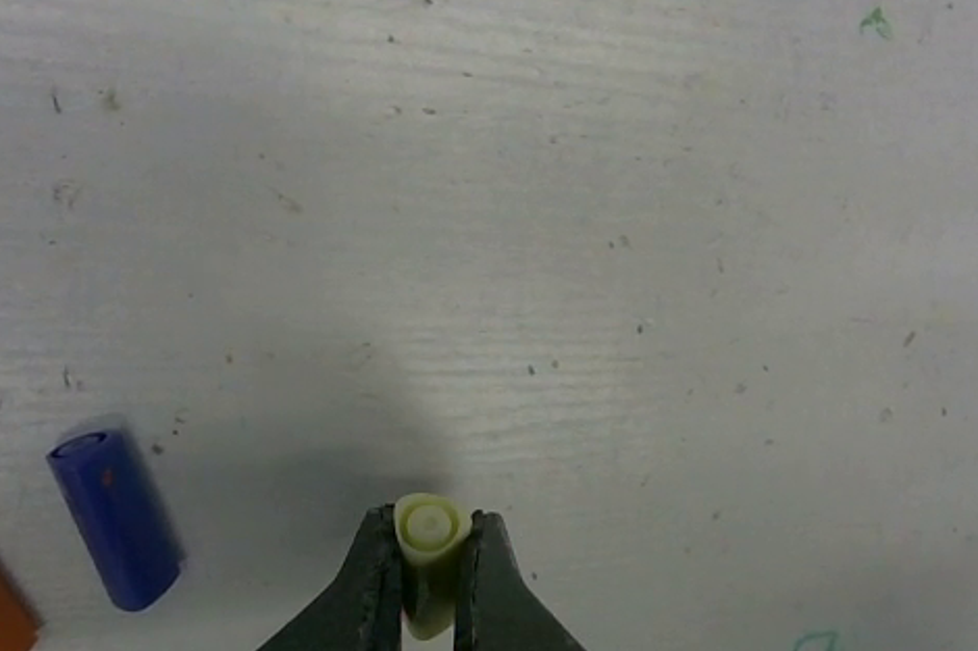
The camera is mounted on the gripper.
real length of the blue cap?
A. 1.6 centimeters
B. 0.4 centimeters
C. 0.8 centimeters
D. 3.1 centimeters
D
